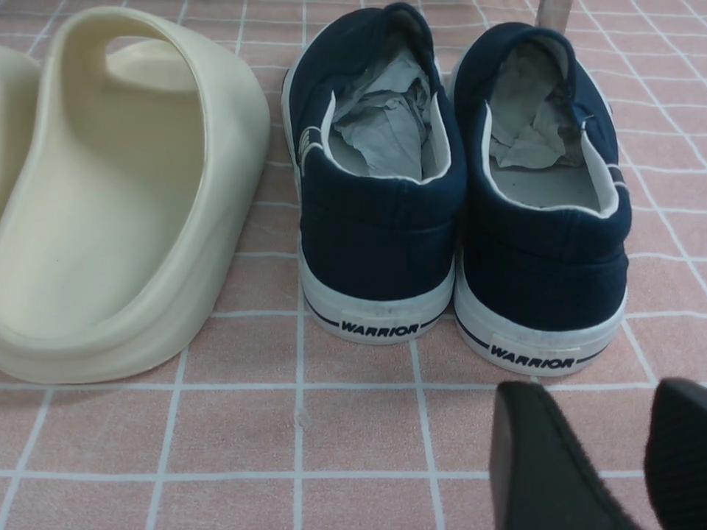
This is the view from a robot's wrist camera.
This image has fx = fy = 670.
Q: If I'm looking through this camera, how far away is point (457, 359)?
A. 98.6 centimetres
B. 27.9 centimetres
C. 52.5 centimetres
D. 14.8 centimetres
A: B. 27.9 centimetres
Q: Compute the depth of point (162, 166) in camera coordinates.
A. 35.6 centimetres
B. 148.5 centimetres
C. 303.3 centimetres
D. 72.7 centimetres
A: A. 35.6 centimetres
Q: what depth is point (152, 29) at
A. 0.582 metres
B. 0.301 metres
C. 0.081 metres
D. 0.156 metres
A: B. 0.301 metres
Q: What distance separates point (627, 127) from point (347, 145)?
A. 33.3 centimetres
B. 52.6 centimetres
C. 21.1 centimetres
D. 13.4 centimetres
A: C. 21.1 centimetres
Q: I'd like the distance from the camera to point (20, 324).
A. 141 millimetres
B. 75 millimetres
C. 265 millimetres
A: C. 265 millimetres
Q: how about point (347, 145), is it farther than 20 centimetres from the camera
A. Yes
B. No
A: A. Yes
